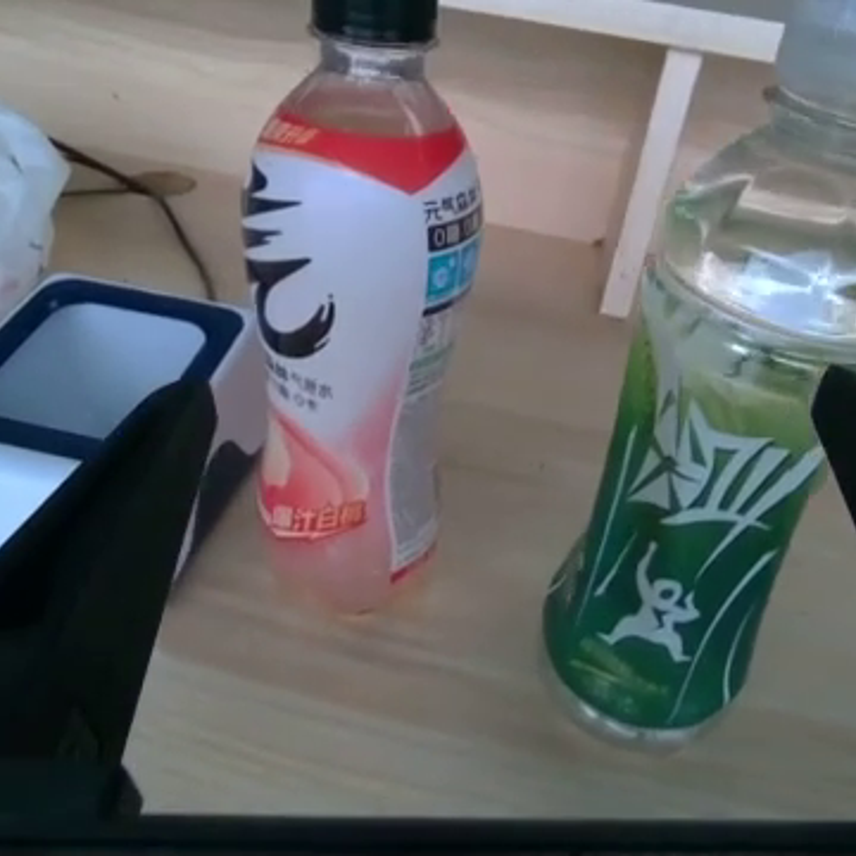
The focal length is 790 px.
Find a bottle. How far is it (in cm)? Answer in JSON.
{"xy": [362, 193], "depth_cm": 18.9}
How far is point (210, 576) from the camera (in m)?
0.296
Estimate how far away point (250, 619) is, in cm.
28.3
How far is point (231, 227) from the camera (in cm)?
53.3
